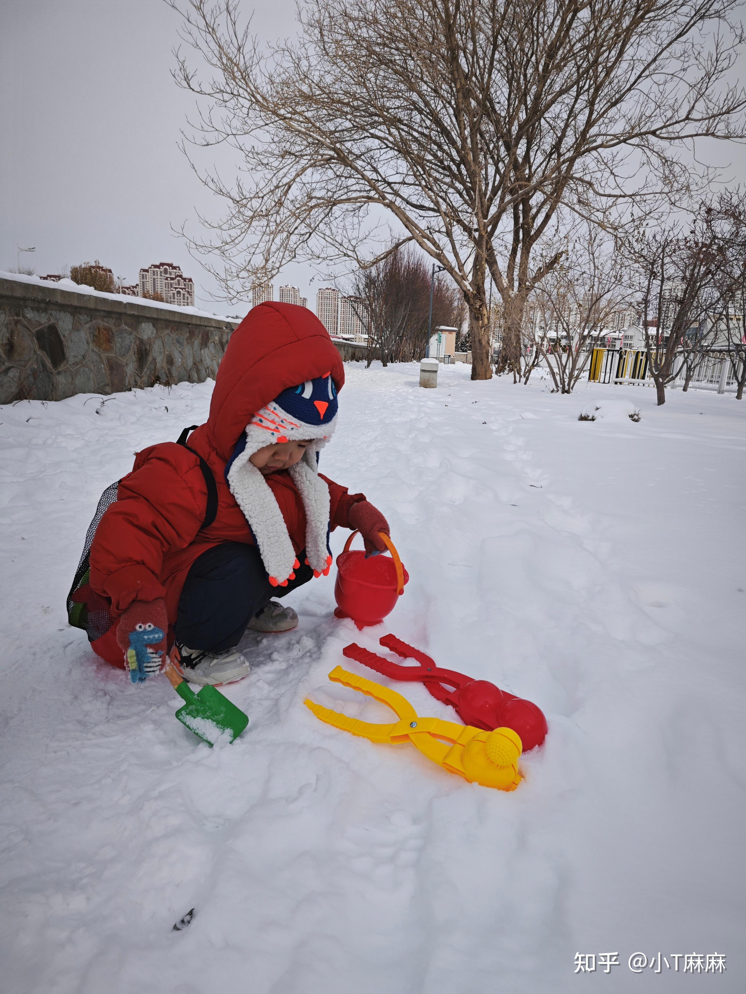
**Question:** In the real world, how long is the mesh backpack @ column 81, row 589 (cm)? Leave out the unit.
**Answer:** 36.2

**Question:** What distance separates the red glove @ column 143, row 637 from the camera (cm)? Leave out the unit.
**Answer:** 84.1

**Question:** Tell me how far it is between the red plastic bucket @ column 368, row 583 and the yellow snowball maker clamp @ column 429, row 736. Answer in cm. Leave out the unit.
**Answer:** 32.5

**Question:** What's the length of the vector from the mesh backpack @ column 81, row 589 to the red snowball maker clamp @ column 462, row 695 (cm)? Leave out the unit.
**Answer:** 59.7

**Question:** How wide must the gripper open to fit around the red plastic bucket @ column 368, row 583 (cm)? Leave out the unit.
**Answer:** 12.0

